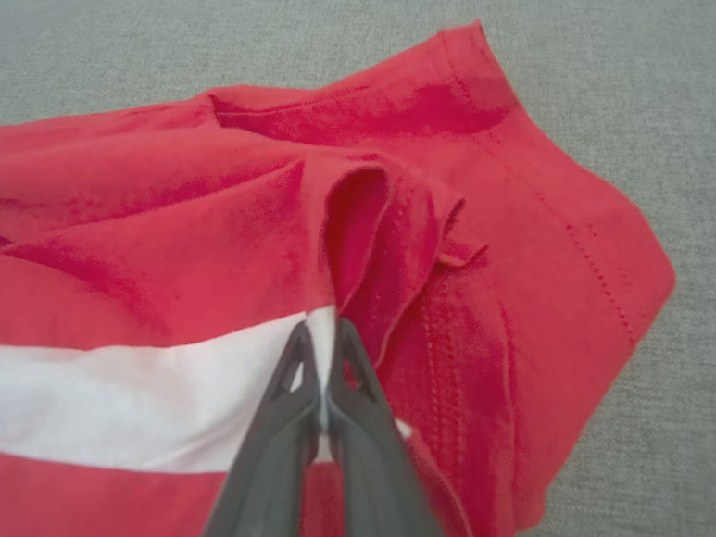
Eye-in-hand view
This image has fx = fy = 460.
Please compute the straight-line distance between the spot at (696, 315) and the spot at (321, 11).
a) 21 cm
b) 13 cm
a
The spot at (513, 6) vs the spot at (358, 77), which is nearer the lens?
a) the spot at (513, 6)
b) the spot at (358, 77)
b
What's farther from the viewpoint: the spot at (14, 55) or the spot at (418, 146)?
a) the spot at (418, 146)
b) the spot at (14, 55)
b
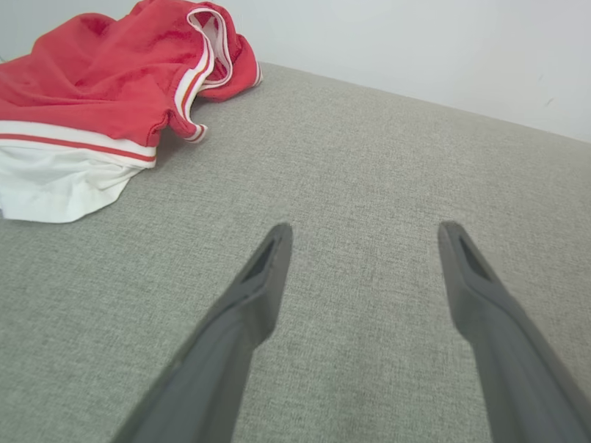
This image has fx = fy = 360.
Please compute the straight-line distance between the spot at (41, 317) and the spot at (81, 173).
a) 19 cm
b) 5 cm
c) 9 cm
c
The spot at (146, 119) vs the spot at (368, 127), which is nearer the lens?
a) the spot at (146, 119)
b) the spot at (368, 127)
a
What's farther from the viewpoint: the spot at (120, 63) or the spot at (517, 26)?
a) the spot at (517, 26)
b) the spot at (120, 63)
a
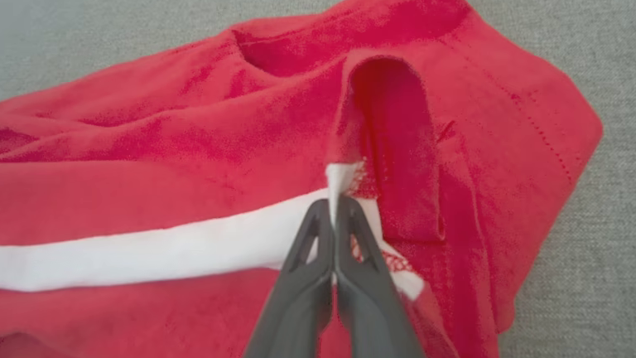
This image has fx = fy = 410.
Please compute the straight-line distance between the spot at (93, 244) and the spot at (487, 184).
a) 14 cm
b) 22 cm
a
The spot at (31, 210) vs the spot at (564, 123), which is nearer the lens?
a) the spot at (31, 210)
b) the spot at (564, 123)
b
